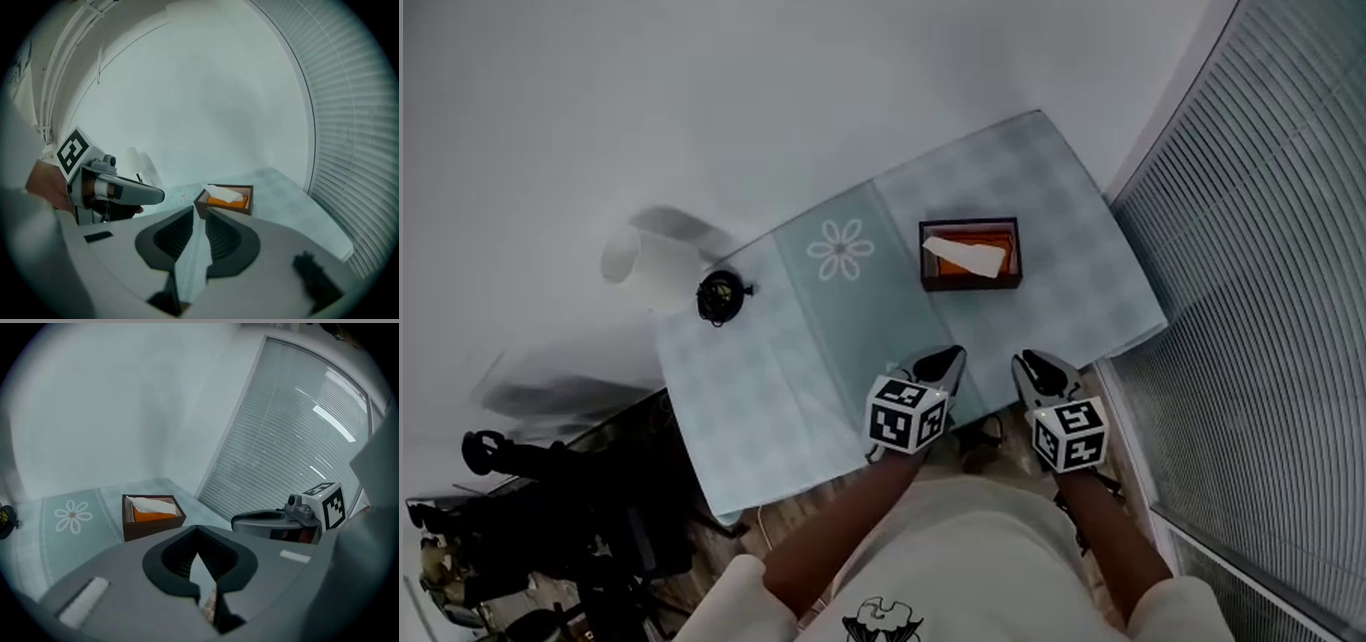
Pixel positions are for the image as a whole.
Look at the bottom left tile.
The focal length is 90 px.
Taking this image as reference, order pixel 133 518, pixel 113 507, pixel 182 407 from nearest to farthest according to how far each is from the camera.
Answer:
1. pixel 133 518
2. pixel 113 507
3. pixel 182 407

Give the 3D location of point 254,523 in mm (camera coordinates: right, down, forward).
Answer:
(78, 60, 118)

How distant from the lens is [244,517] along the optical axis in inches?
5.53

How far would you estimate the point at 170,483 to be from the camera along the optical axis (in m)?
0.67

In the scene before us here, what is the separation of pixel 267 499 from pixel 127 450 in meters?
0.80

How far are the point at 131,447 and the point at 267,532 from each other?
22.15 inches

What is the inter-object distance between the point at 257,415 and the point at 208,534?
0.68m

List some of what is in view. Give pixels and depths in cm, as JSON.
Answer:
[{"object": "box", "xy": [153, 523], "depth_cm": 24.7}]

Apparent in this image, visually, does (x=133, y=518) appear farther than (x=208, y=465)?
No

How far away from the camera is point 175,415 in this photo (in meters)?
0.51

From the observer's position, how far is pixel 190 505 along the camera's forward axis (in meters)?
0.55

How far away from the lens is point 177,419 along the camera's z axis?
533 millimetres

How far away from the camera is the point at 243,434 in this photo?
0.50m

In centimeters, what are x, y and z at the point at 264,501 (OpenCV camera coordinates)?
(38.9, 11.7, 49.2)

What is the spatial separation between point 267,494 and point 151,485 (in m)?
0.70

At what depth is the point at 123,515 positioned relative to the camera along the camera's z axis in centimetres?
20.5

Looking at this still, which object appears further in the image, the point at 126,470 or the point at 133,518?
the point at 126,470

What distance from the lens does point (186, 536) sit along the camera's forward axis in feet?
0.26
